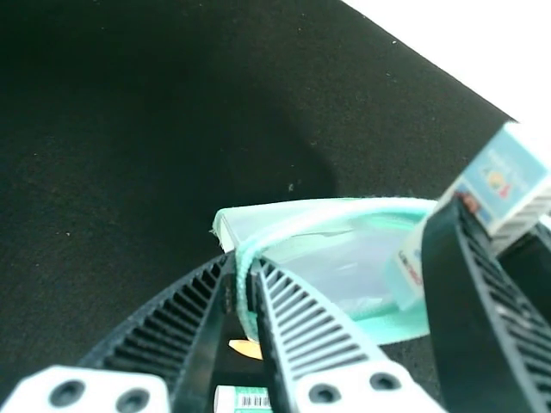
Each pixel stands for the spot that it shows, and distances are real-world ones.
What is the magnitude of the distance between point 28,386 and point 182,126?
238mm

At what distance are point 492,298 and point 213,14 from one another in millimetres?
284

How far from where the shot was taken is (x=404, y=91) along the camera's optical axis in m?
0.338

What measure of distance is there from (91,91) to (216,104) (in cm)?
8.8

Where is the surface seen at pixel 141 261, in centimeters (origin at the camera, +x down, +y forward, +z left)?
(4.3, 27.8, 8.9)

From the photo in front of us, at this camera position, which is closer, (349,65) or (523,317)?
(523,317)

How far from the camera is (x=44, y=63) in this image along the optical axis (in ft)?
0.895

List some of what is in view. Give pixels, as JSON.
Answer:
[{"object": "eraser", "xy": [508, 176]}, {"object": "pouch", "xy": [344, 262]}]

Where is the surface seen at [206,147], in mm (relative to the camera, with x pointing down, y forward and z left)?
(-41, 295, 46)

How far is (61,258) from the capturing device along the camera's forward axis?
0.267 m

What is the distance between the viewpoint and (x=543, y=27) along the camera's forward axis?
1.232 feet

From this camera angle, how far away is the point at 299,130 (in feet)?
1.028

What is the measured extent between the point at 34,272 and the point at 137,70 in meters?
0.157

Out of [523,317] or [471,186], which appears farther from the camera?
[471,186]

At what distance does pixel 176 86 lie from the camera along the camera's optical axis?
0.293 meters

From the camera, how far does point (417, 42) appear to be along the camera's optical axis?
34.4 centimetres

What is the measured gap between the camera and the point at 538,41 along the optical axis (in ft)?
1.229

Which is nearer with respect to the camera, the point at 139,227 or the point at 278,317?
the point at 278,317
